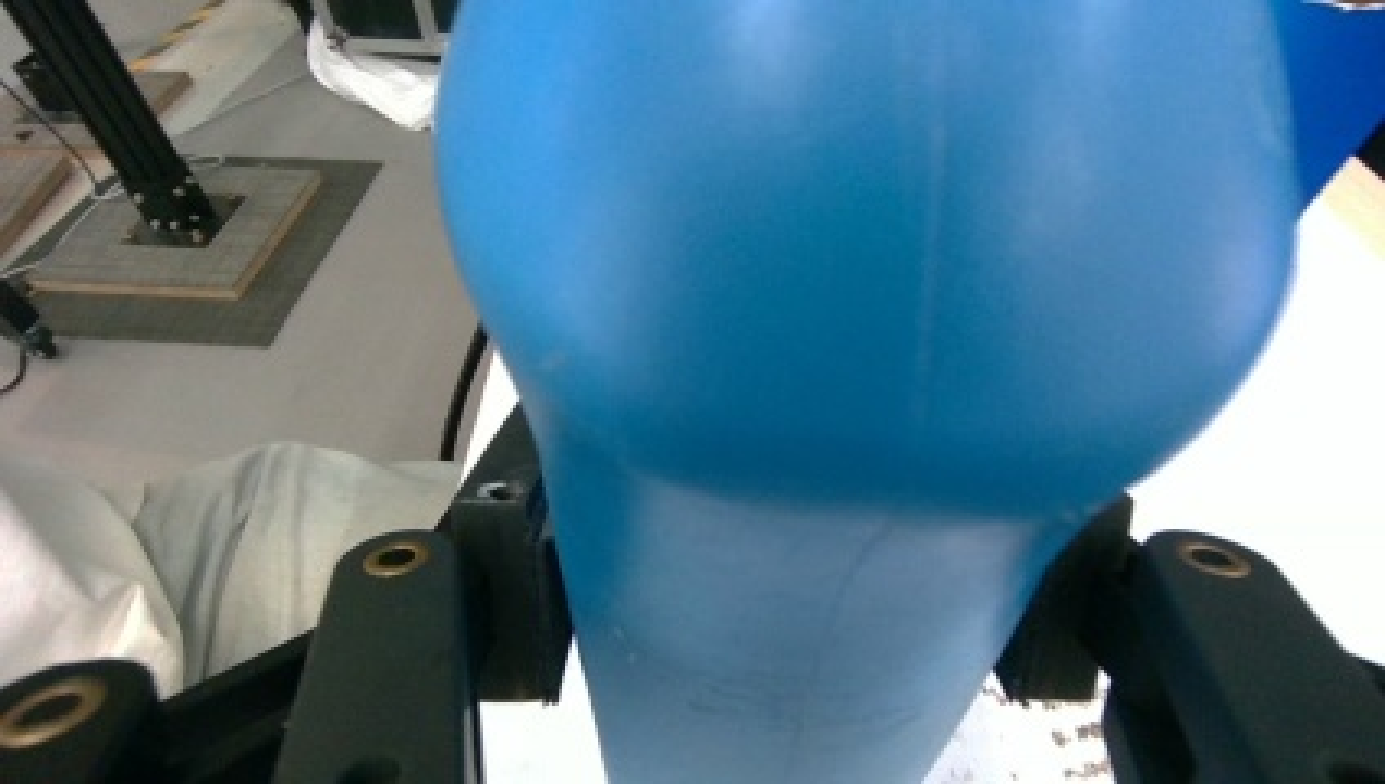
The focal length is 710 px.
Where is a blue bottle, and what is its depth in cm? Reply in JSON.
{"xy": [873, 236], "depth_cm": 3.9}
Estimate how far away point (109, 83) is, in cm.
124.7
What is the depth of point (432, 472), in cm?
47.4
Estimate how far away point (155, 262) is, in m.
1.411
